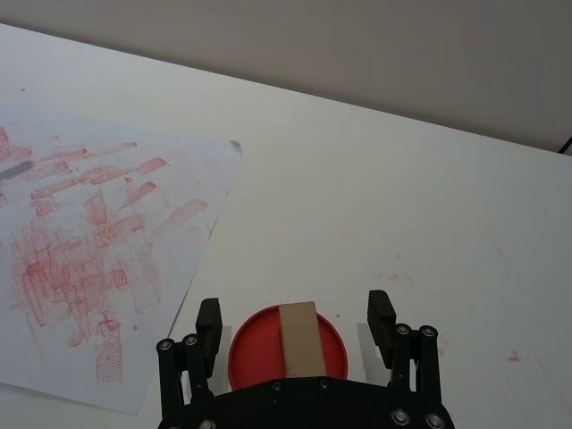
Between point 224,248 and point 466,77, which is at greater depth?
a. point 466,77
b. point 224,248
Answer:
a
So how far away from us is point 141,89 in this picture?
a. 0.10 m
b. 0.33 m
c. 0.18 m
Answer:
b
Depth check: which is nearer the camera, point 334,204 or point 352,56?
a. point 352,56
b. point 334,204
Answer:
b
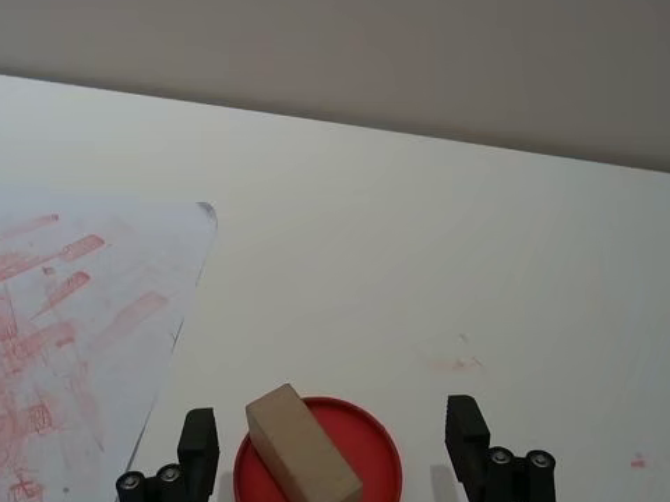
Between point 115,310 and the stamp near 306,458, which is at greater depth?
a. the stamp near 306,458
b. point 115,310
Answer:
b
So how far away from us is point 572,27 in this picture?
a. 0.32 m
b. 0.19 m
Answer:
a
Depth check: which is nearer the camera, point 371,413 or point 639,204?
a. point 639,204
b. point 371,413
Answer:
b
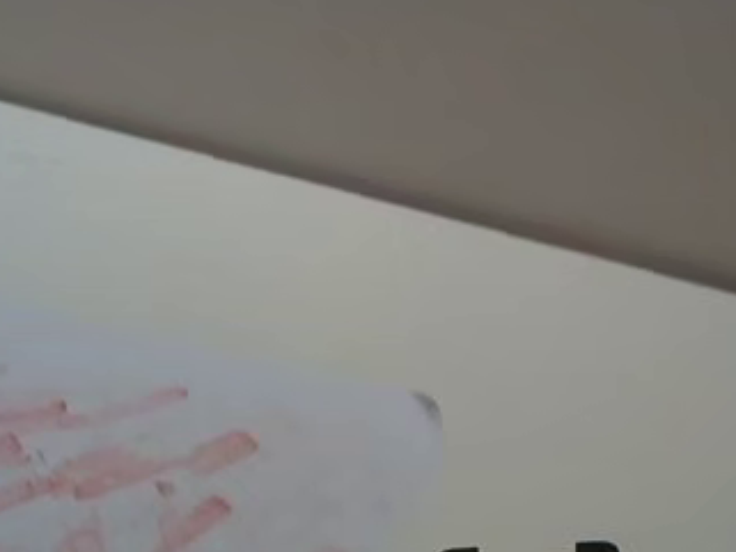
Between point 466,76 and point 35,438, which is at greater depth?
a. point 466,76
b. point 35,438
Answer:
a
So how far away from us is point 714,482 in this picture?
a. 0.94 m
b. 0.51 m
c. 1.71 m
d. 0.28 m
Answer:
d
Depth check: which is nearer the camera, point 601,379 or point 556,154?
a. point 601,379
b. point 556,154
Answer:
a
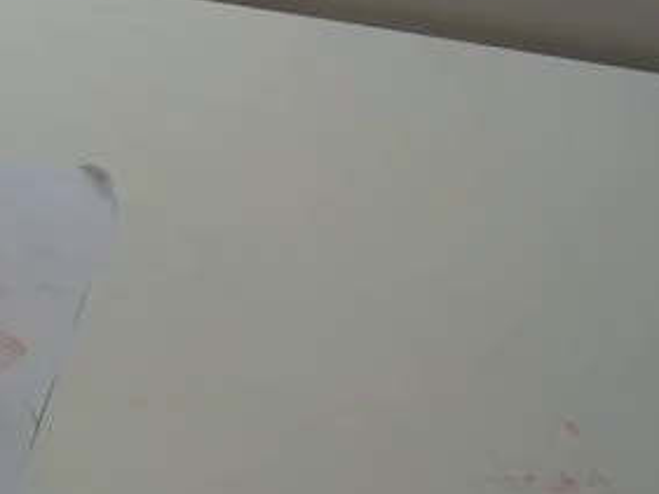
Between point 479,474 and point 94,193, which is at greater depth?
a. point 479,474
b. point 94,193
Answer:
b
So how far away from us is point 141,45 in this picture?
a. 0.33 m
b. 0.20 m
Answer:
a
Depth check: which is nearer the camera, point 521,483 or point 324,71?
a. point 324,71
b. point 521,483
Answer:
b
